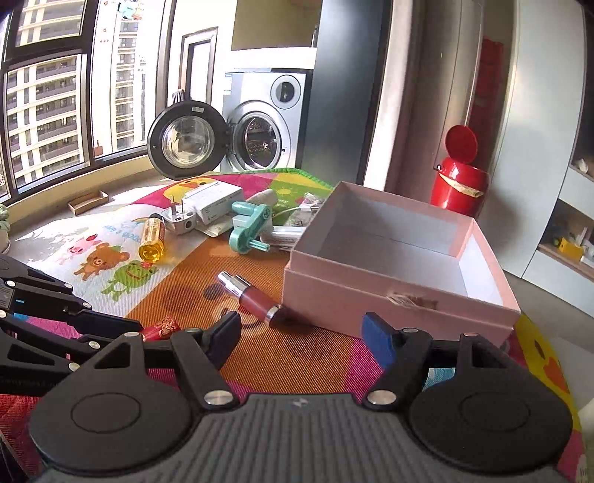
What's the range from the camera to the red bin at (x=459, y=182)?
100.5 centimeters
Which sits in front relative to the camera, the open pink box at (x=401, y=294) or the spot at (x=443, y=91)?
the open pink box at (x=401, y=294)
Seen from the camera, which is farther off, the spot at (x=417, y=134) or the amber bottle at (x=152, y=242)?
the spot at (x=417, y=134)
Is the spot at (x=397, y=304) nearer to the camera than the spot at (x=76, y=242), or the other way round?
the spot at (x=397, y=304)
Verify: the spot at (x=436, y=219) has smaller depth from the camera than the spot at (x=89, y=224). Write 1 for yes and 0 for no.
1
So how far away from us is the spot at (x=524, y=282) in this picture?
129.3 centimeters
dist the red bin at (x=459, y=182) to the amber bottle at (x=152, y=242)?
114.1 centimeters
